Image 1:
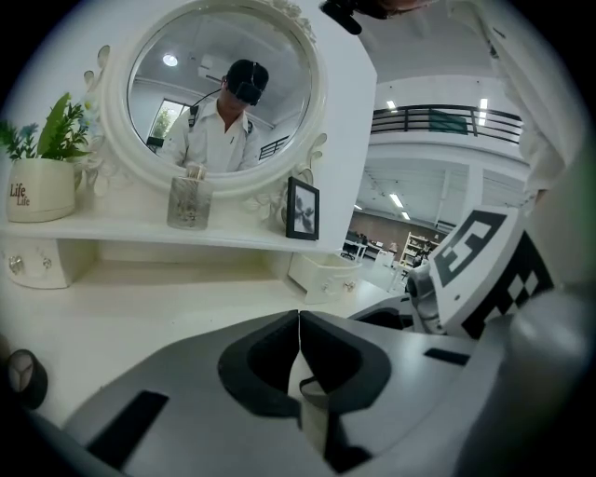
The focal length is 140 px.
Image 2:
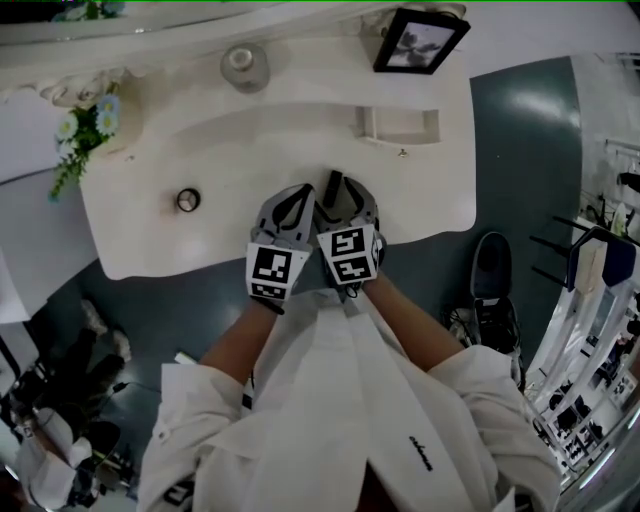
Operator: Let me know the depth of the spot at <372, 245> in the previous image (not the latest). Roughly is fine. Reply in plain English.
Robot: About 516 cm.
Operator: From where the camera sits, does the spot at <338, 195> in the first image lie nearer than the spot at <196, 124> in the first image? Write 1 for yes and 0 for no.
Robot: 0
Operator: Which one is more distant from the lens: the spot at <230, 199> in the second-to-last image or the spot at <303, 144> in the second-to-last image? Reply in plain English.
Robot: It would be the spot at <303, 144> in the second-to-last image.
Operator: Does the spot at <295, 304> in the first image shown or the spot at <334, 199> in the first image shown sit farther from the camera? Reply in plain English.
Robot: My answer is the spot at <334, 199> in the first image shown.
